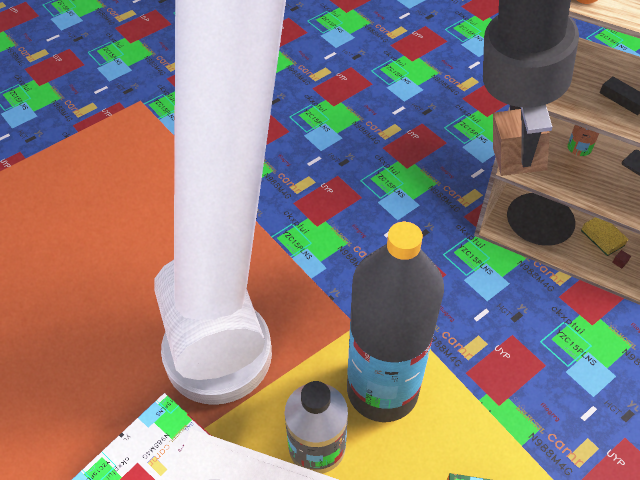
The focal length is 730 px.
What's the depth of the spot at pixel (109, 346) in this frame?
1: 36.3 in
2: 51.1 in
1
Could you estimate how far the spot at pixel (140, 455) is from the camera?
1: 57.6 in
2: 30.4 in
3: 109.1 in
2
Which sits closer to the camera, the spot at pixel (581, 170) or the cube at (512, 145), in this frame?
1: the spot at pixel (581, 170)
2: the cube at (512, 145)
2
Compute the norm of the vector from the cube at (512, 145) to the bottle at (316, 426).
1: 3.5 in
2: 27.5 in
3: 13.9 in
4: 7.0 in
3
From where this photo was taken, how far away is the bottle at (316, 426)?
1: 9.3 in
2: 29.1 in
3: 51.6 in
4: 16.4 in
2
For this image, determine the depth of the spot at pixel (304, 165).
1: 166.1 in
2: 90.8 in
2
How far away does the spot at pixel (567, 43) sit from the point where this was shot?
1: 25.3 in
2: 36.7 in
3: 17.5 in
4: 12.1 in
1
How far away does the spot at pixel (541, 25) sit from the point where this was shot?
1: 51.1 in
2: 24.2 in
2
